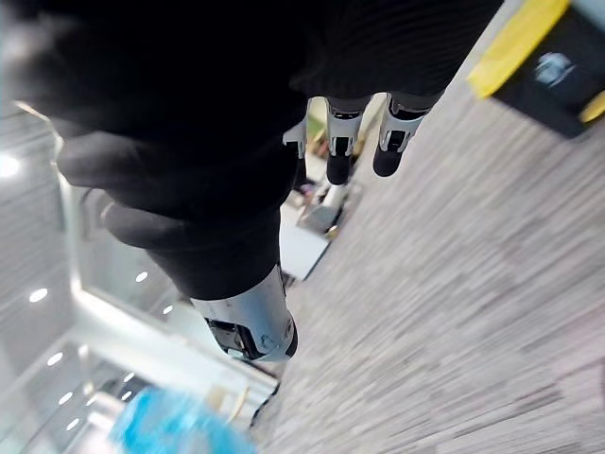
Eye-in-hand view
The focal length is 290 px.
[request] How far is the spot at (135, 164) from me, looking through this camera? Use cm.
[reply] 12.4cm
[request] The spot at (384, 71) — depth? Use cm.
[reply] 14.1cm
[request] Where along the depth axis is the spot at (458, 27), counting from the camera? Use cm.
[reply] 11.5cm
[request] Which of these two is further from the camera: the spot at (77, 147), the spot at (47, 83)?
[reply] the spot at (77, 147)
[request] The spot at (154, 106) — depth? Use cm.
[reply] 11.1cm
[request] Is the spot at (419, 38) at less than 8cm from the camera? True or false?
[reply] false
